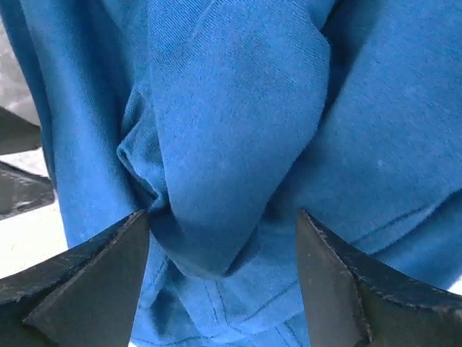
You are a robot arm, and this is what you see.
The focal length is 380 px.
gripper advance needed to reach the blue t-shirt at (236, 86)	16 millimeters.
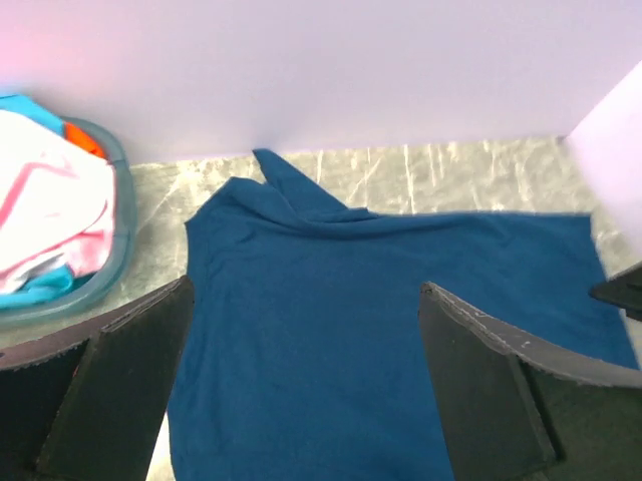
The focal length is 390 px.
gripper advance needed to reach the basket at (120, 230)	188 millimeters.
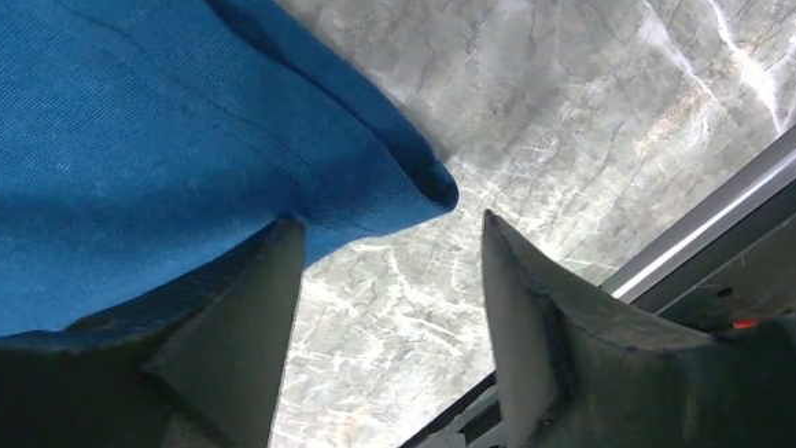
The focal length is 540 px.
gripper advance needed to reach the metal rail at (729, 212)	23 millimeters.
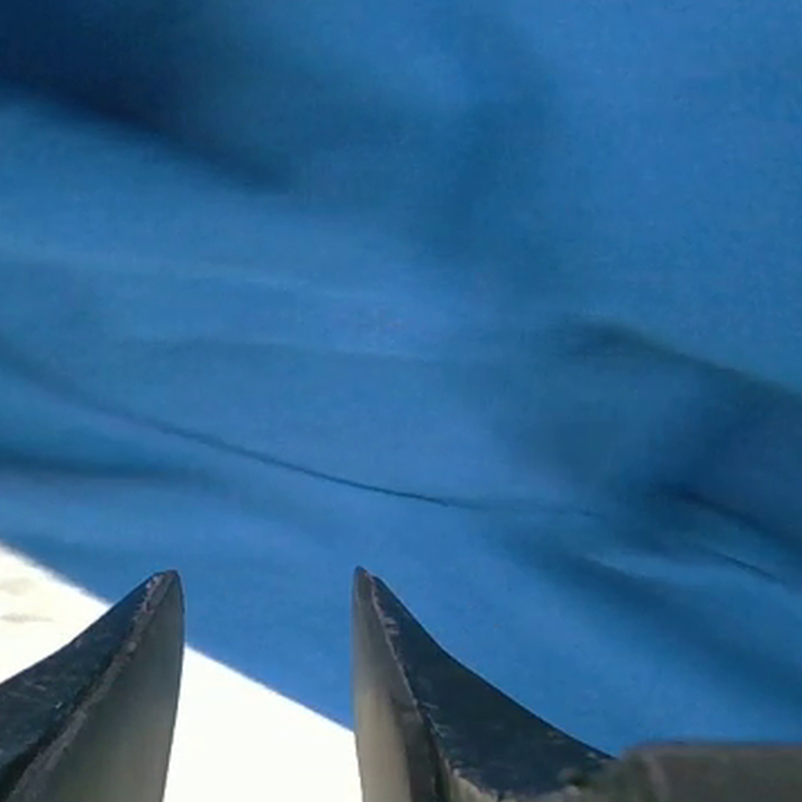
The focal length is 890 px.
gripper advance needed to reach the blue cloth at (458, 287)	69 millimeters.
